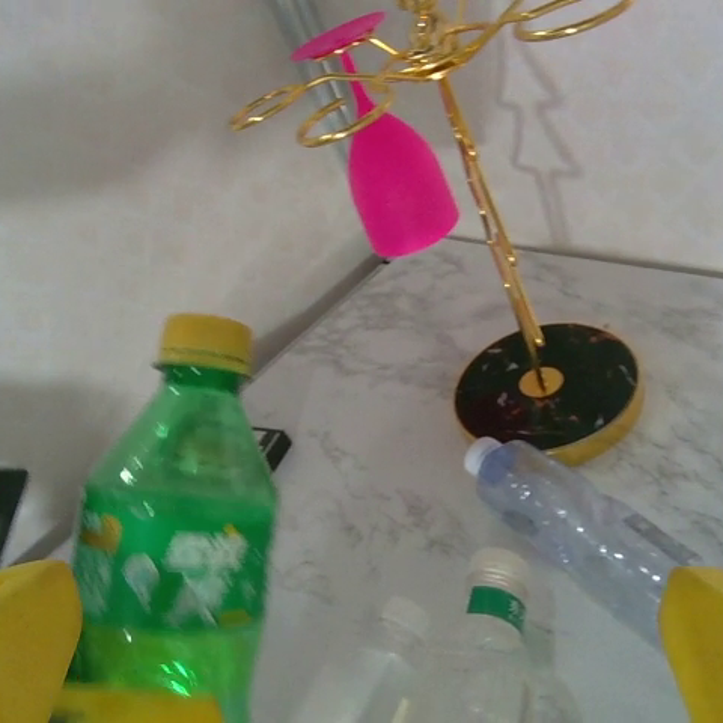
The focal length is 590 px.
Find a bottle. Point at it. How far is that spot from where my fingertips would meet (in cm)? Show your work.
Where the fingertips would meet: pixel (369, 595), depth ≈ 9.3 cm
Bottle: pixel (170, 561), depth ≈ 16.6 cm
Ahead = object depth - fingertip depth = 16.6 - 9.3 = 7.3 cm
Right of the fingertips ≈ -5.5 cm
Down from the fingertips ≈ 1.9 cm
Straight-line distance = √(ahead² + right² + down²) = √(7.3² + (-5.5)² + 1.9²) = 9.3 cm
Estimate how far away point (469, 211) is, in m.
0.734
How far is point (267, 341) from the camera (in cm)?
80.2
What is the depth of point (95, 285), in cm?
63.8
